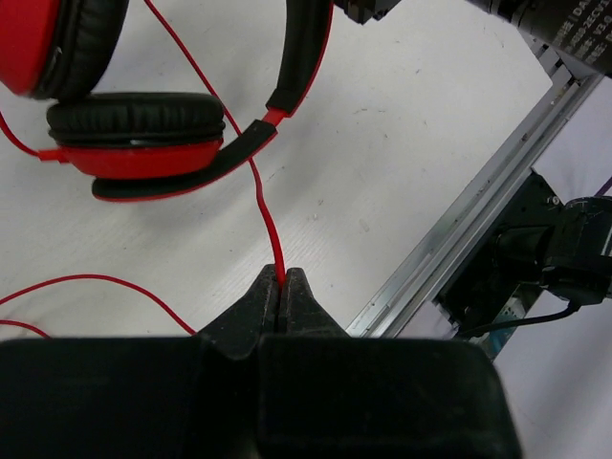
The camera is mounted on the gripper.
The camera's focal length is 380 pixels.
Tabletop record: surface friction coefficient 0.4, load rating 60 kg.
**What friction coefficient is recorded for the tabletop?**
The tabletop's recorded friction coefficient is 0.4.

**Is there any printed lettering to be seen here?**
Yes, there is pale lettering on the black part in the top right corner.

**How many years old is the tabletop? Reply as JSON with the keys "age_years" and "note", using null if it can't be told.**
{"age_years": null, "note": "The photo doesn't show how old the tabletop is."}

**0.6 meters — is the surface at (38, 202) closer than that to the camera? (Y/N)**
Y

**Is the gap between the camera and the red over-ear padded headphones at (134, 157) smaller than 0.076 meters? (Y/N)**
N

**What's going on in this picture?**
A dark gripper has a thin red cable at its fingertips, above a pale tabletop where red and black headphones are in view.

